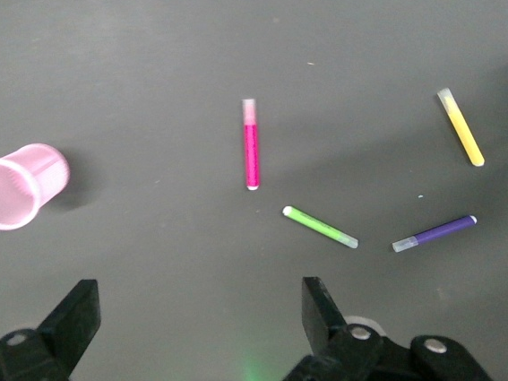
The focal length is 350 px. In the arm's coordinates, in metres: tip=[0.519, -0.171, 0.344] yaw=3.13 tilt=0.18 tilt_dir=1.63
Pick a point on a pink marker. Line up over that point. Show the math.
Pink marker: at (250, 142)
Going straight down, the gripper lands at: (213, 149)
Error right in the image: about 0.052 m
Error up in the image: about 0.011 m
Image right, in the arm's axes = (cos(yaw), sin(yaw)) = (cos(3.13), sin(3.13)) = (-1.000, 0.012)
Image up, in the arm's axes = (-sin(yaw), cos(yaw)) = (-0.012, -1.000)
Move = error right * image right + error up * image up = 0.052 * (-1.000, 0.012) + 0.011 * (-0.012, -1.000) = (-0.052, -0.010) m
Target = tip + move = (0.519, -0.171) + (-0.052, -0.010) = (0.467, -0.181) m
Distance to move = sqrt((-0.052)^2 + (-0.010)^2) = 0.053 m
Lined up to begin with (within 0.02 m)? 0.053 >= 0.02, so no
